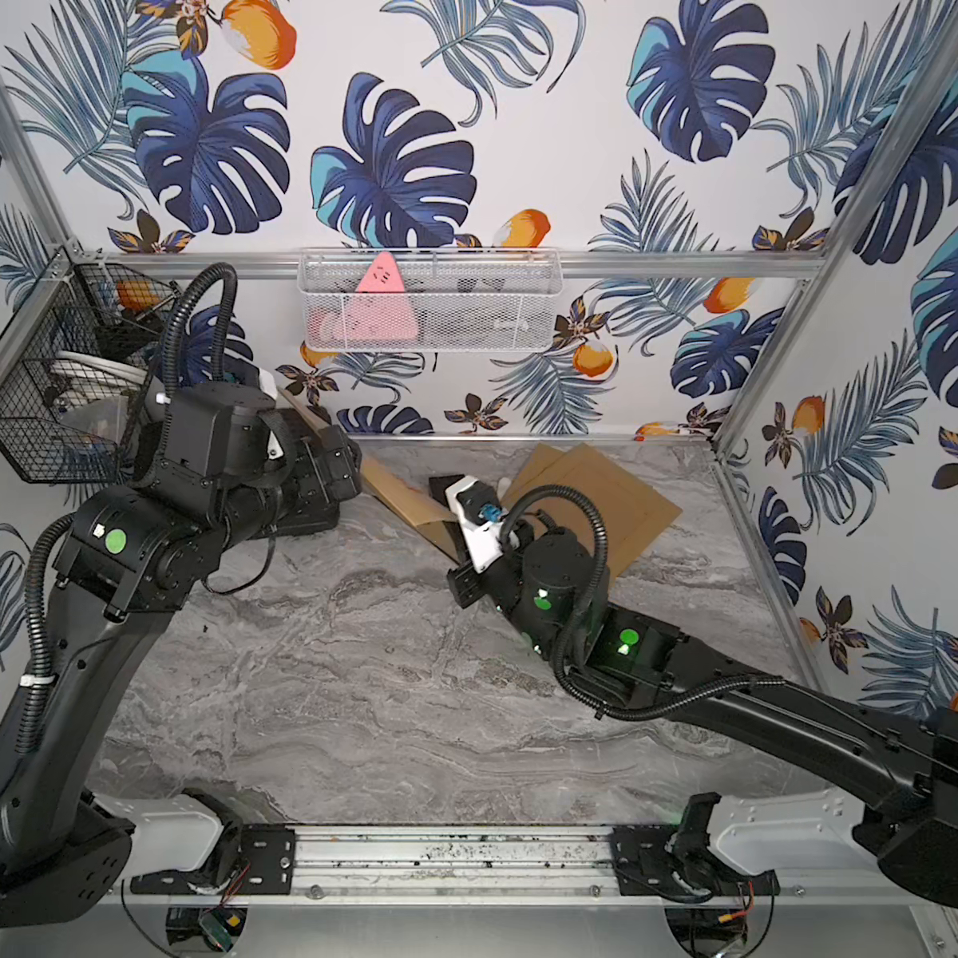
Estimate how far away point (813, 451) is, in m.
1.000
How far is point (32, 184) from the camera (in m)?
0.841
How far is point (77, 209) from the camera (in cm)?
90.0
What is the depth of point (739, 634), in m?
0.964
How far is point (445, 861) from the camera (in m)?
0.774
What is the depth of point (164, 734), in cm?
86.9
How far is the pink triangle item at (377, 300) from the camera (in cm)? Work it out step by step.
Opposite edges: (377, 259), (377, 340)
Real size ≈ 12.0 cm
Size in pixels = 340 − 259 = 81 px
Focal length ≈ 600 px
Distance from the camera = focal length × real size ÷ size in pixels = 600 × 12.0 ÷ 81 = 88.9 cm
